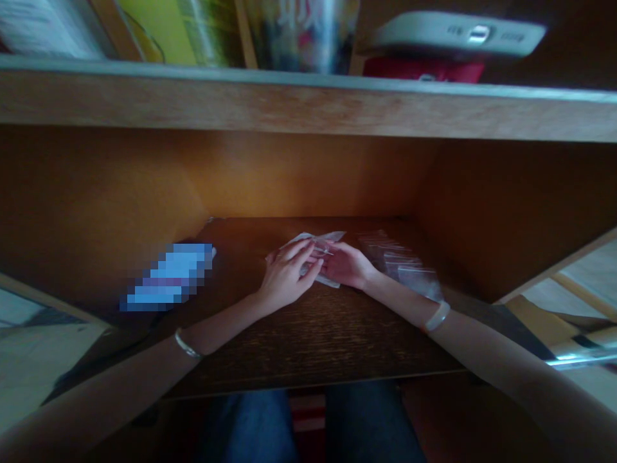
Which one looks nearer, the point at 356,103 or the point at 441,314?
the point at 356,103

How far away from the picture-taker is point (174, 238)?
0.438 metres

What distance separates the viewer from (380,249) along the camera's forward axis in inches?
16.62

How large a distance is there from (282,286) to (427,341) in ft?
0.744

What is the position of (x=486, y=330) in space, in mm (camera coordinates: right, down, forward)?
(219, 162, 229)

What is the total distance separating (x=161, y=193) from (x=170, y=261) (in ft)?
0.529

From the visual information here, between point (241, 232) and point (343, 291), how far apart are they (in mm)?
321

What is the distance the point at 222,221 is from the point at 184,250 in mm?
195

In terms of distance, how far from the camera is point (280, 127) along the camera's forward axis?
108 millimetres

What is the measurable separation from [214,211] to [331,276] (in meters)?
0.400

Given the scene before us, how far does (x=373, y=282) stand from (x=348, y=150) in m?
0.396

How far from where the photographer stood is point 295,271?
0.999 ft

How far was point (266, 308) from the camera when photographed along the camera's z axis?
11.43 inches

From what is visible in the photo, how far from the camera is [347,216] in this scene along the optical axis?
1.942ft

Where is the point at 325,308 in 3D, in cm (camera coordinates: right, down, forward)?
(3.0, 16.4, 32.4)

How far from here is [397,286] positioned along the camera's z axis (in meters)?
0.300

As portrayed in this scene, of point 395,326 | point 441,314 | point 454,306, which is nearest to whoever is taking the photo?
point 441,314

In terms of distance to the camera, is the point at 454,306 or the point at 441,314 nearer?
the point at 441,314

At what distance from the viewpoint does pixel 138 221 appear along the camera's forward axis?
0.341 meters

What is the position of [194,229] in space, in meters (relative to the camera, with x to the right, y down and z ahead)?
(-0.264, -0.006, 0.517)

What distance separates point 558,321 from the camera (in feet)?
1.174

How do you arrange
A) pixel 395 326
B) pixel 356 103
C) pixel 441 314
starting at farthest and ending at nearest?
1. pixel 395 326
2. pixel 441 314
3. pixel 356 103

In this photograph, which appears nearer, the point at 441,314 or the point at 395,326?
the point at 441,314
